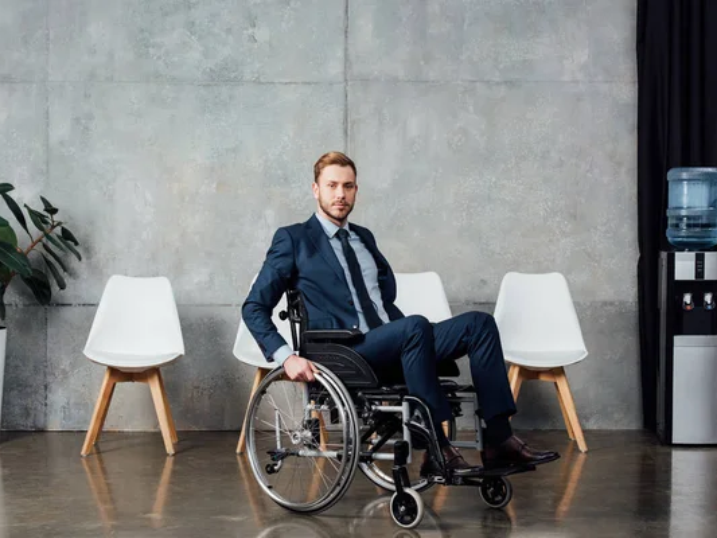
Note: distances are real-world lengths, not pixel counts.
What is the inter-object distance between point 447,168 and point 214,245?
1.31m

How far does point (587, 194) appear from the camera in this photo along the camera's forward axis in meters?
5.89

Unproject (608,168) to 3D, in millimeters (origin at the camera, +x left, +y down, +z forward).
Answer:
(-1338, -536, 5888)

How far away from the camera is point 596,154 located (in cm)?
588

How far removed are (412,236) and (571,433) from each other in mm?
1324

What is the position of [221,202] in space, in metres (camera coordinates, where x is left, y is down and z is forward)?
(0.73, -0.35, 5.87)

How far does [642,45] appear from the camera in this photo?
5.80 m

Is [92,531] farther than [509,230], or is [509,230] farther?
[509,230]

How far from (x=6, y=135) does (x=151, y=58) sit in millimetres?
876

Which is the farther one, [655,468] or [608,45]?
[608,45]

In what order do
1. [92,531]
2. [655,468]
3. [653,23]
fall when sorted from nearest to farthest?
1. [92,531]
2. [655,468]
3. [653,23]

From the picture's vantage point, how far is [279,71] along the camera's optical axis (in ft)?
19.2

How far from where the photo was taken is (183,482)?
4423 millimetres

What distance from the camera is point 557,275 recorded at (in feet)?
18.5

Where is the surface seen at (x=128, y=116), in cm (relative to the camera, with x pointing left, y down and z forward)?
(122, -81, 585)

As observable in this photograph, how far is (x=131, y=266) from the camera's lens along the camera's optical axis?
19.3ft

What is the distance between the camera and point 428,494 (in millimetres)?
4199

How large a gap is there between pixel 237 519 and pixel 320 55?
2.92 meters

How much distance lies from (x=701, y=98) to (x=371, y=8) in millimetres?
1787

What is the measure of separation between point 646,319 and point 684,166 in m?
0.82

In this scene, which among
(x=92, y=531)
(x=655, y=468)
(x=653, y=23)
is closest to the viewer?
(x=92, y=531)

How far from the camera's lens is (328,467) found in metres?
4.83

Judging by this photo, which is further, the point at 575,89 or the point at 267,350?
the point at 575,89
